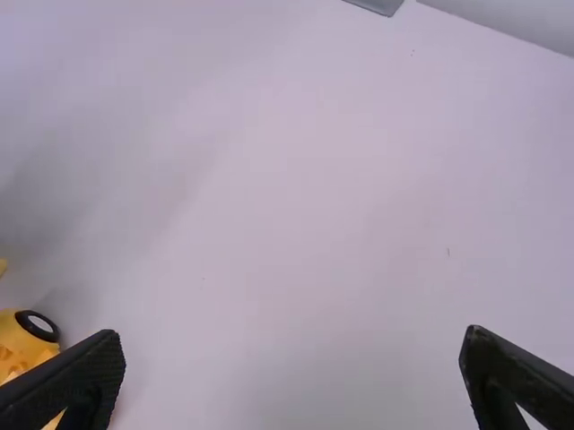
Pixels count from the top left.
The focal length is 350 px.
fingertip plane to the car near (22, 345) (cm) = 7.4
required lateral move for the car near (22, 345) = left
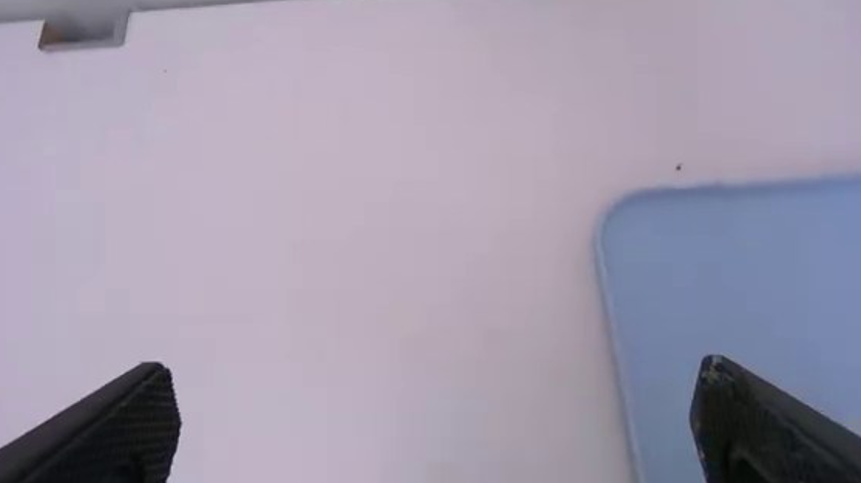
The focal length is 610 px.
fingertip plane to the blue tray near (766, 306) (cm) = 20.2
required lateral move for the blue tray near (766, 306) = right
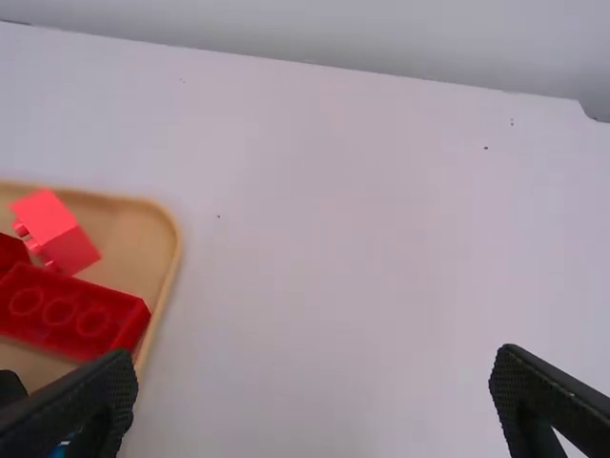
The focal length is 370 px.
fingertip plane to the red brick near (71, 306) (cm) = 6.5
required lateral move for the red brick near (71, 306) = left
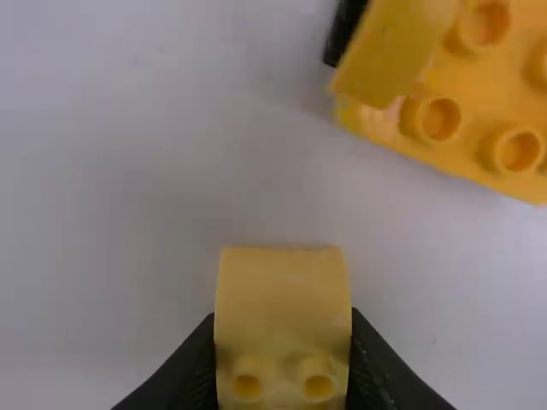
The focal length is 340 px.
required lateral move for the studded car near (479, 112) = right
